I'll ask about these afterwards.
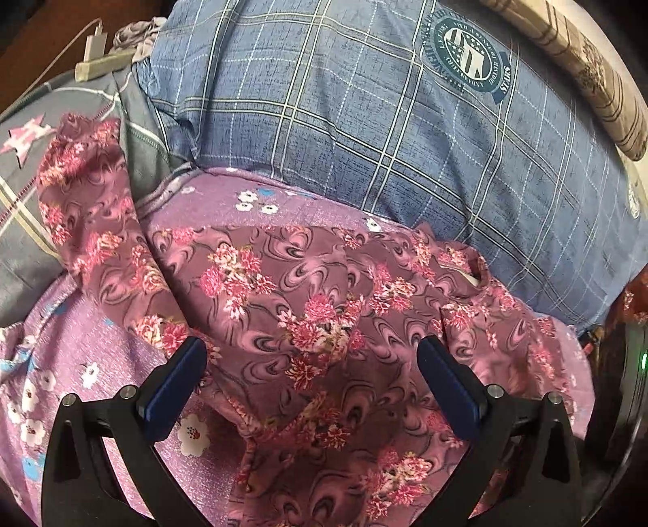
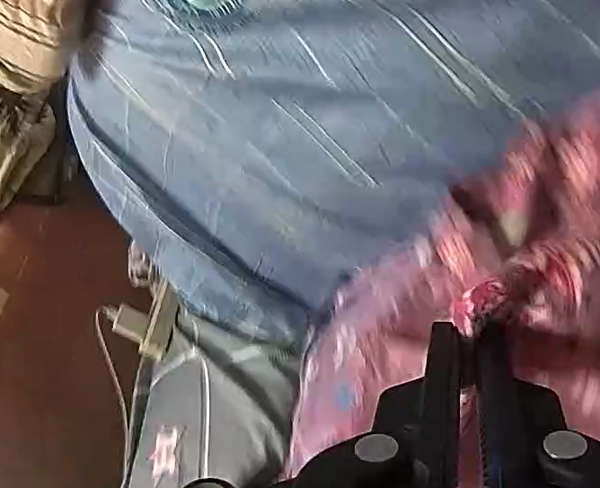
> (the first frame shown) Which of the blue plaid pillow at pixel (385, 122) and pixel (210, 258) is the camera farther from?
blue plaid pillow at pixel (385, 122)
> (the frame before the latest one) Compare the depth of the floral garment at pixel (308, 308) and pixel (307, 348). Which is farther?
floral garment at pixel (308, 308)
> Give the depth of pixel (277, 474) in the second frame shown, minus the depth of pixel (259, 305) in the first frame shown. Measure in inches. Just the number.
16.2
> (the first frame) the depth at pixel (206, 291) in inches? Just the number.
6.6
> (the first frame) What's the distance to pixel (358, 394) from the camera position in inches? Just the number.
6.0
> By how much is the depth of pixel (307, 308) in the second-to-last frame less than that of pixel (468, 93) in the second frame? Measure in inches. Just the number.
7.2
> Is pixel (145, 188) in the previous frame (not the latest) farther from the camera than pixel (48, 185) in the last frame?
no
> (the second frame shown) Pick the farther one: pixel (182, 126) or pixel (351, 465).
pixel (182, 126)
